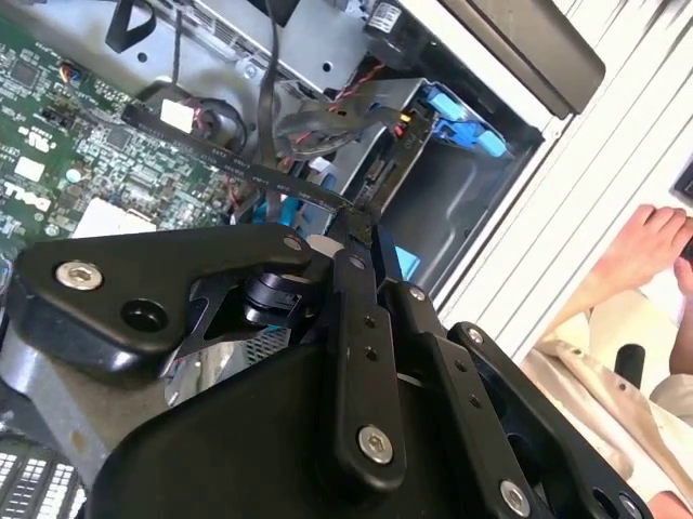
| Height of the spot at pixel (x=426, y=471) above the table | 11 inches |
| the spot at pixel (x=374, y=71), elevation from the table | 4 inches |
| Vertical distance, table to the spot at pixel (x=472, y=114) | 6 inches |
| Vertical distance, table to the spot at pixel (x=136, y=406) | 11 inches |
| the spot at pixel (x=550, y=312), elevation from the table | 0 inches |
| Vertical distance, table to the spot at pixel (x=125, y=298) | 11 inches |
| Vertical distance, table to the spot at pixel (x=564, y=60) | 7 inches |
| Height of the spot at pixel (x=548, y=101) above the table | 7 inches |
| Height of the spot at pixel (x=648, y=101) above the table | 0 inches |
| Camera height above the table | 13 inches |
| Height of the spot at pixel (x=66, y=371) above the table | 11 inches |
